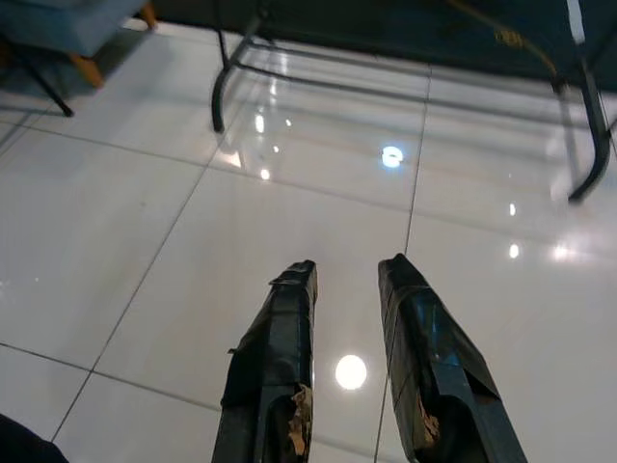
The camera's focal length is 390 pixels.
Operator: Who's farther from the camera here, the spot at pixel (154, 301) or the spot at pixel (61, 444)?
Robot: spot at pixel (154, 301)
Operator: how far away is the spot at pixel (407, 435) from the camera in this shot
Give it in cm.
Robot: 7.2
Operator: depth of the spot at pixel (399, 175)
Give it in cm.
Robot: 97.8
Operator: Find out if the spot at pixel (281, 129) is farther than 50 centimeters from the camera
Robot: yes
